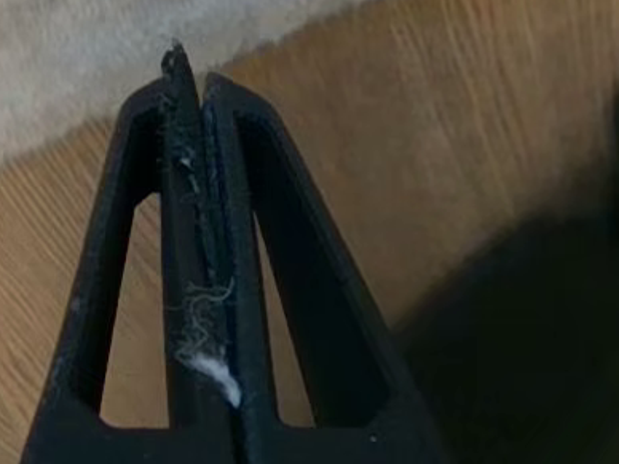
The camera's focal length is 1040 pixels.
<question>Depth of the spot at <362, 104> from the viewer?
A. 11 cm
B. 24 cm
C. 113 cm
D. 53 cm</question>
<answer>D</answer>
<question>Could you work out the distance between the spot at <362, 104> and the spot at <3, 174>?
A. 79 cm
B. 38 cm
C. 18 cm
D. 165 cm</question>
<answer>C</answer>
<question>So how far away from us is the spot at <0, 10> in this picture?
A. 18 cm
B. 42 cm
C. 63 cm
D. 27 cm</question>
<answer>B</answer>
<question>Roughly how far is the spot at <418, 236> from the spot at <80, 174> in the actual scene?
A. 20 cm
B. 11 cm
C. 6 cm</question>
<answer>A</answer>
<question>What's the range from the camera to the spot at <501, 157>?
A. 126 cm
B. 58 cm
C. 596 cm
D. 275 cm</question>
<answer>B</answer>
